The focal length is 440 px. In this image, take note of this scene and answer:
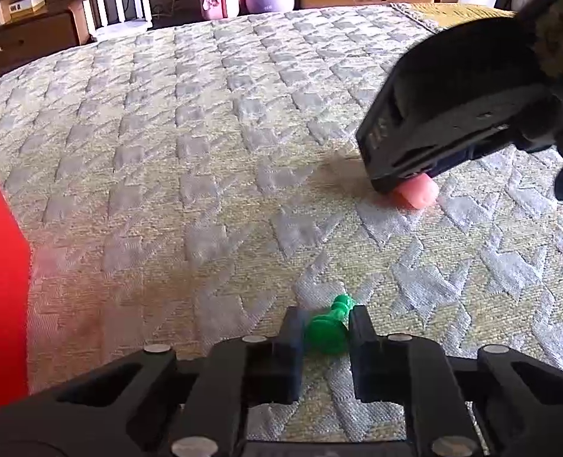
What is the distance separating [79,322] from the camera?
0.598 ft

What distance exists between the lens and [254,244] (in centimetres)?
21.1

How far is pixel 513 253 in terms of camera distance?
19.2 cm

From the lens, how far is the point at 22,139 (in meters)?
0.315

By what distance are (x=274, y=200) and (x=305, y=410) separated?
4.64 inches

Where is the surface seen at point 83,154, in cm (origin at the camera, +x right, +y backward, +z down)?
(-14.0, -28.7, -5.0)

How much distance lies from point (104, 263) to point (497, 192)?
21.2 cm

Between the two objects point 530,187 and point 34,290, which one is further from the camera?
point 530,187

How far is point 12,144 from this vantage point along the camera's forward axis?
0.313 m

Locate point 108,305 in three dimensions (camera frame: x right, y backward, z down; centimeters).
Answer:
(-7.9, -18.8, 3.5)

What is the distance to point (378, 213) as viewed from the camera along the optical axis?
0.221 metres

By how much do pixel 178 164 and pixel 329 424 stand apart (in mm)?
182

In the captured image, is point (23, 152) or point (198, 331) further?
point (23, 152)

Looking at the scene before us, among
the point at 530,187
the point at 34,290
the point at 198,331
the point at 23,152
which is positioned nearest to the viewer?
the point at 198,331

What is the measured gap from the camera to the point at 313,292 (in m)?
0.187

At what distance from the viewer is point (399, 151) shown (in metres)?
0.120

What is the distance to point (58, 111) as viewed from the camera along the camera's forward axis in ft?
1.129

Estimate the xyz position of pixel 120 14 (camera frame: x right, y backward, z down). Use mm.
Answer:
(-657, -1535, -835)

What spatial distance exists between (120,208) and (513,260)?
20.7cm

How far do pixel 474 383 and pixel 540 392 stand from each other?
0.66 inches

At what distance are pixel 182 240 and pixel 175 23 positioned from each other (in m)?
1.582

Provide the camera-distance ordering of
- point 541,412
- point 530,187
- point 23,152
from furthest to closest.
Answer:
1. point 23,152
2. point 530,187
3. point 541,412

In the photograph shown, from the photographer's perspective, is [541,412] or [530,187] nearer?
[541,412]
